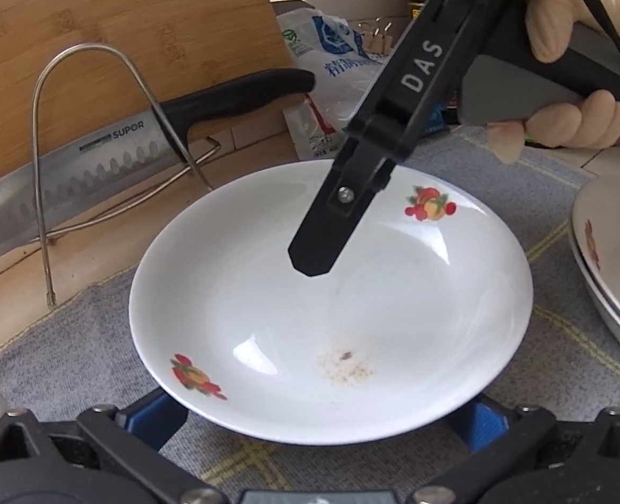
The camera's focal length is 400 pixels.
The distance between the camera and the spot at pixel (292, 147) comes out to 37.0 cm.
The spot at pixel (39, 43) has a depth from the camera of 19.9 cm.
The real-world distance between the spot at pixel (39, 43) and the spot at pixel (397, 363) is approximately 29.9 cm.
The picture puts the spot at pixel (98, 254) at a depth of 27.0 cm.
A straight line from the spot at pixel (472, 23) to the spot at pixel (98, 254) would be 27.8 cm long.
